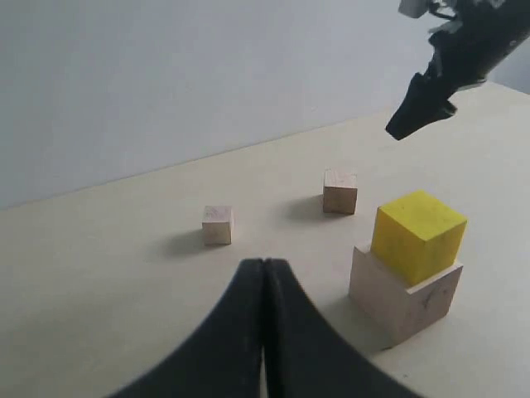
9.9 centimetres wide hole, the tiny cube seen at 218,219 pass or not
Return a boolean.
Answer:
True
